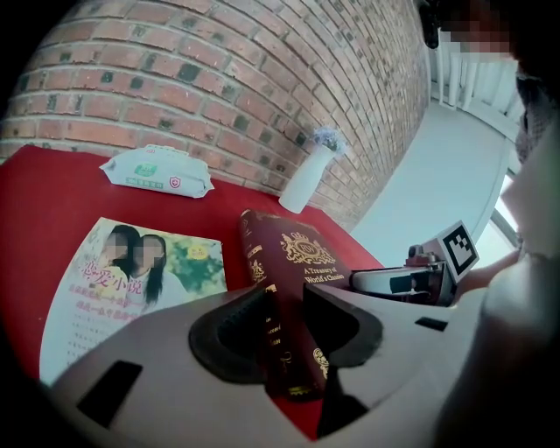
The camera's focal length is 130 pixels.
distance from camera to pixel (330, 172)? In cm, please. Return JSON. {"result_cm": 60.1}
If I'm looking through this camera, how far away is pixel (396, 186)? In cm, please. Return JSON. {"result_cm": 113.0}
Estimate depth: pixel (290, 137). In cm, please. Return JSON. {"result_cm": 38.8}
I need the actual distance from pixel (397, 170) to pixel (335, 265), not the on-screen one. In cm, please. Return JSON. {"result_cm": 164.8}
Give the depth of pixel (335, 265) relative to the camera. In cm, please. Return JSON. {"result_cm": 15.9}
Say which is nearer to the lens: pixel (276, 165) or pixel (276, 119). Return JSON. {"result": "pixel (276, 119)"}
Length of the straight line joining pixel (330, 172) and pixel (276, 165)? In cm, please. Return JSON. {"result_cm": 31.1}
